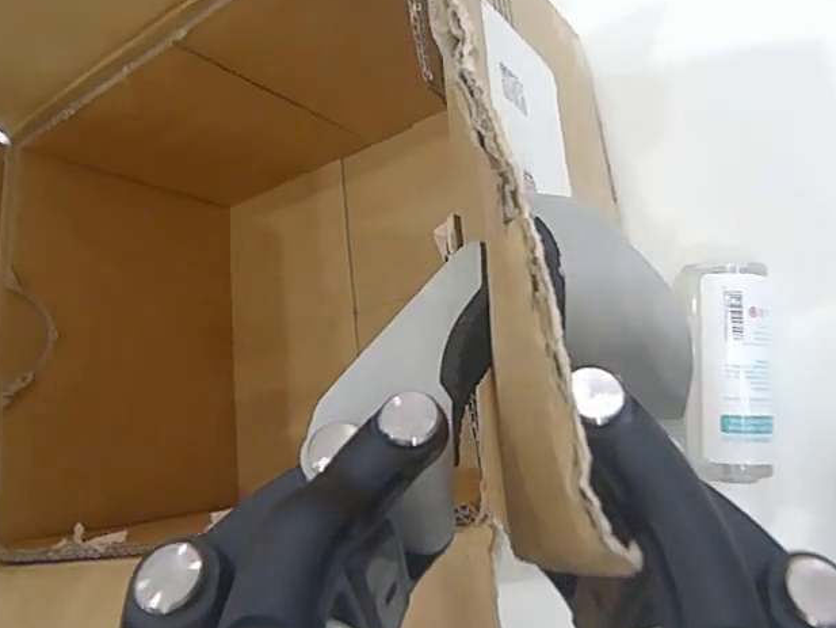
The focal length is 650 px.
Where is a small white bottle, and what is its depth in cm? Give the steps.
Location: (729, 419)
Edge pixels: (721, 261), (735, 482)
Span in pixels = √((735 - 721)² + (482 - 261)²) = 221 px
Actual span ≈ 9.6 cm
Distance = focal length · actual span / span in pixels = 650 · 9.6 / 221 = 28.2 cm
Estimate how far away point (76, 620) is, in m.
0.238
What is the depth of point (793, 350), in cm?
30.3
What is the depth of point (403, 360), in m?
0.101
